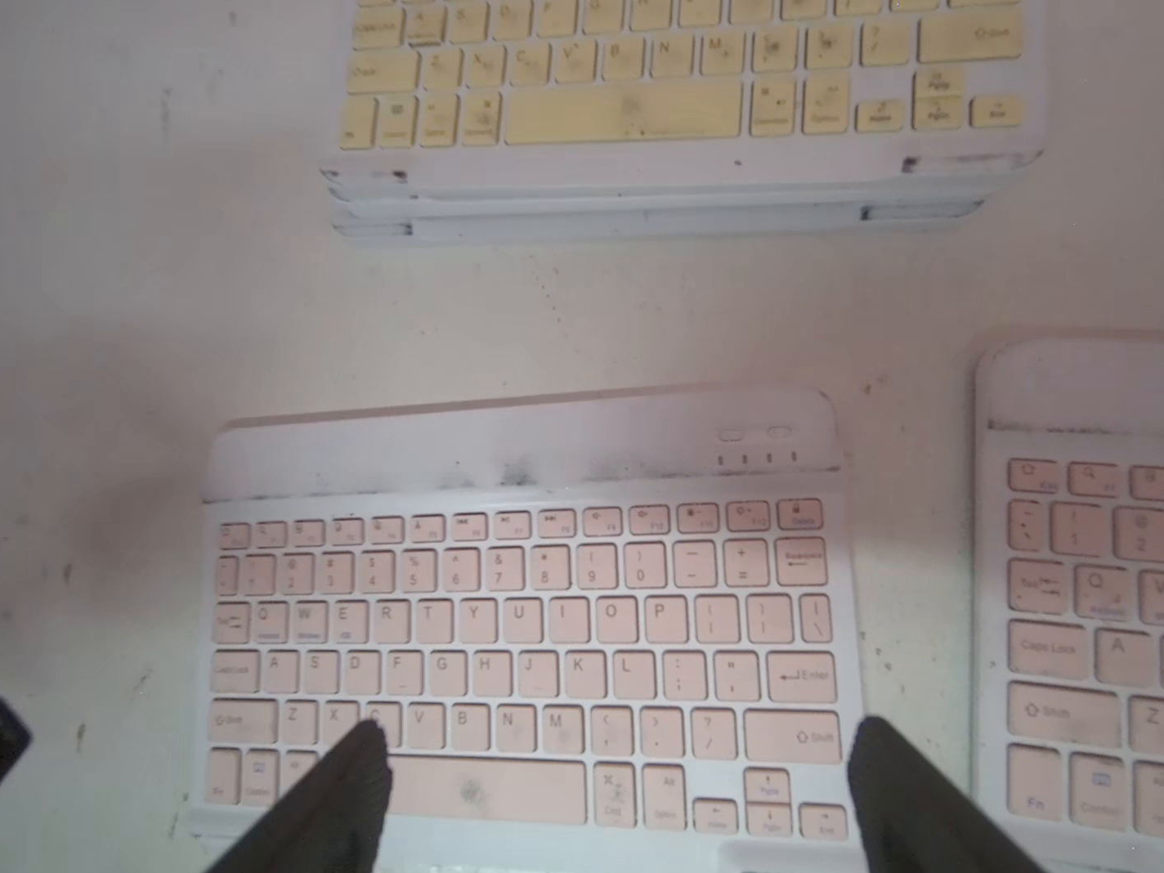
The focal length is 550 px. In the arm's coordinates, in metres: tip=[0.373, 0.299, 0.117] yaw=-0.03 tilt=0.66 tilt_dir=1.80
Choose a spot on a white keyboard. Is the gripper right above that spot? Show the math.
White keyboard: pixel (591, 645)
Where the gripper would land: (675, 644)
Offset right in the image ≈ -0.031 m
Offset up in the image ≈ -0.002 m
Image right, in the arm's axes = (cos(yaw), sin(yaw)) = (cos(-0.03), sin(-0.03)) = (1.000, -0.030)
Image up, in the arm's axes = (-sin(yaw), cos(yaw)) = (0.030, 1.000)
Move = offset right * image right + offset up * image up = -0.031 * (1.000, -0.030) + (-0.002) * (0.030, 1.000) = (-0.031, -0.001) m
New position = tip + move = (0.373, 0.299) + (-0.031, -0.001) = (0.342, 0.298) m
Length of the move = sqrt((-0.031)^2 + (-0.001)^2) = 0.031 m
Lined up (within 0.02 m)? 0.031 >= 0.02, so no
